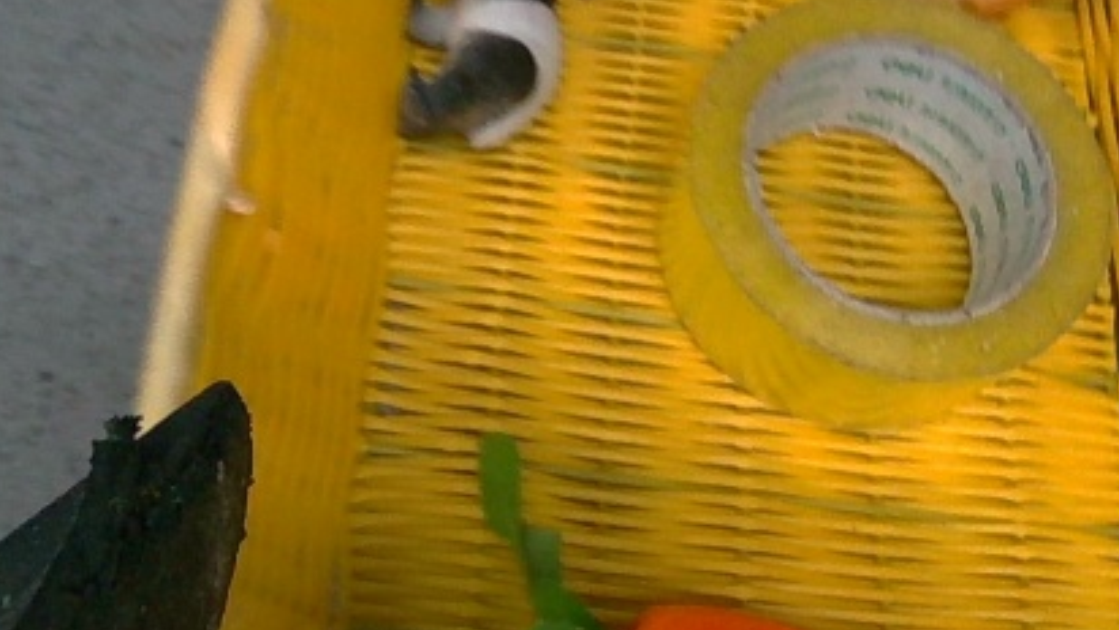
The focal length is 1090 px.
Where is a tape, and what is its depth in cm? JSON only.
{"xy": [911, 71], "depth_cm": 29.7}
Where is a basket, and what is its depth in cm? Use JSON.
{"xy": [406, 297], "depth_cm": 29.2}
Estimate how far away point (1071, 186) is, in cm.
27.4
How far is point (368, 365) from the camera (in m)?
0.280
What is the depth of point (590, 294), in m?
0.301
